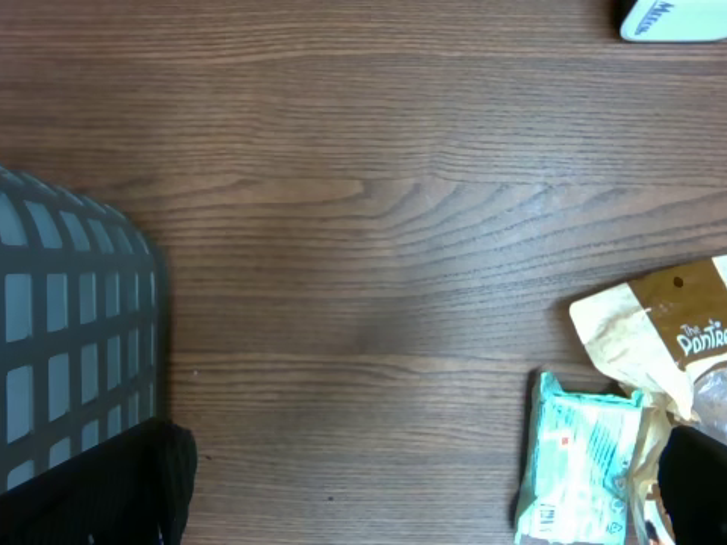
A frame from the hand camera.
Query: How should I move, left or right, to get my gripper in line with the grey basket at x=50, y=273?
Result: Left.
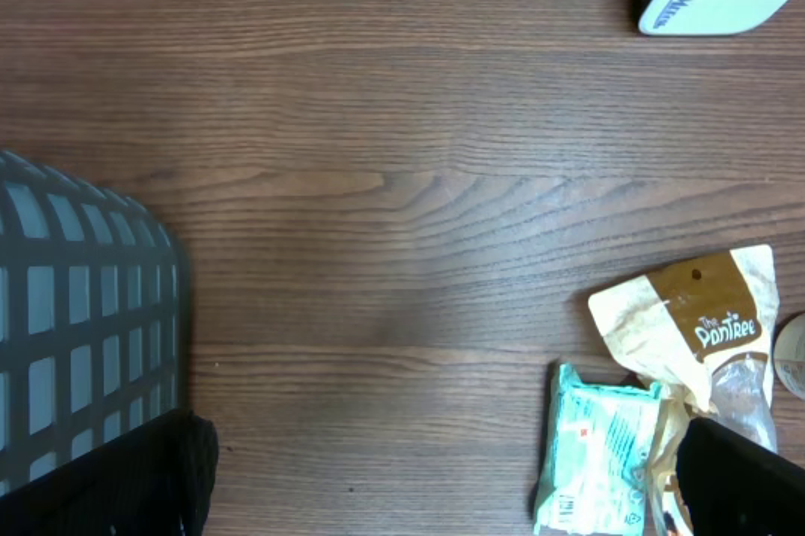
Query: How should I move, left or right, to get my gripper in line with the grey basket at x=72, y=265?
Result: Left.
